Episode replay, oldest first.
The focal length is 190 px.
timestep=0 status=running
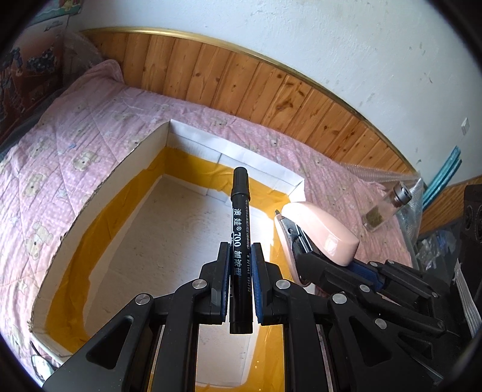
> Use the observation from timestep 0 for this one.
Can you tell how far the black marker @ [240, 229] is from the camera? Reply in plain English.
It's roughly 12.7 centimetres from the lens.
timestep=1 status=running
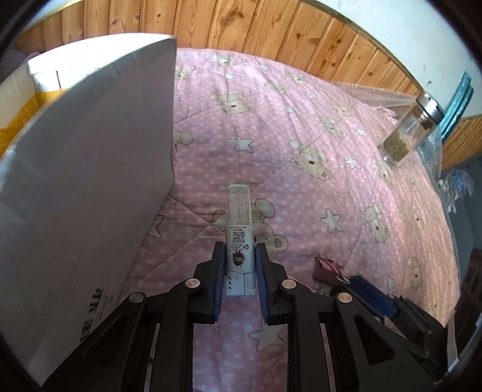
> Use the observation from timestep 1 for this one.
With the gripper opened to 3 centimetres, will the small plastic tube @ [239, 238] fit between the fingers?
yes
